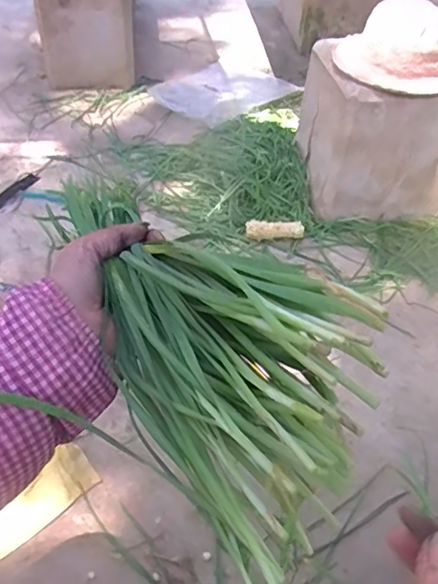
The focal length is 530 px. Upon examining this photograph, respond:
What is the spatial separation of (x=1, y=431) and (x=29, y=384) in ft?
0.10

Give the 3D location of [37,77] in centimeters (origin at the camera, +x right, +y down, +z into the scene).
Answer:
(-59.3, -70.1, 176.1)

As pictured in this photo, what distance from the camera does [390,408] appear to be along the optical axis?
0.89m

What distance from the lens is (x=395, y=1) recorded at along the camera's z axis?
1046 mm

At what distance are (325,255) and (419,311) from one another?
0.23 m

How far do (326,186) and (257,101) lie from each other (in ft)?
1.75

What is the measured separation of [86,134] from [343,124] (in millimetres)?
816

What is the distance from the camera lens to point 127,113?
5.428ft

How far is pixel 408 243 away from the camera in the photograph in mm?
1187

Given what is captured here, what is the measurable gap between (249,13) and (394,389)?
1.87 m

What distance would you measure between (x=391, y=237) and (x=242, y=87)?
75.7cm

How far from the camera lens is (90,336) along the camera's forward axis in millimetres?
341

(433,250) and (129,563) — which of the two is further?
(433,250)

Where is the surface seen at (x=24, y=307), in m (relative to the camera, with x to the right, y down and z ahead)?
(-0.118, 0.009, 0.324)

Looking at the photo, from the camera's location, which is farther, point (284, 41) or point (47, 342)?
point (284, 41)

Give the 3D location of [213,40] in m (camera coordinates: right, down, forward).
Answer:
(-0.021, -0.975, 2.089)

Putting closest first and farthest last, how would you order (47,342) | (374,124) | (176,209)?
(47,342)
(374,124)
(176,209)

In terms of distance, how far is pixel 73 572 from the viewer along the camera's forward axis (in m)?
0.69

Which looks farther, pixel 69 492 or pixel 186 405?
pixel 69 492

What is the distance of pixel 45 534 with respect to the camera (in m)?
0.72

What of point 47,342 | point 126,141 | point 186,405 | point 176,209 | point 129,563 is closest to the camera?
point 186,405

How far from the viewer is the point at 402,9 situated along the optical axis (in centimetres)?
103.2

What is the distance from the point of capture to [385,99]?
40.23 inches
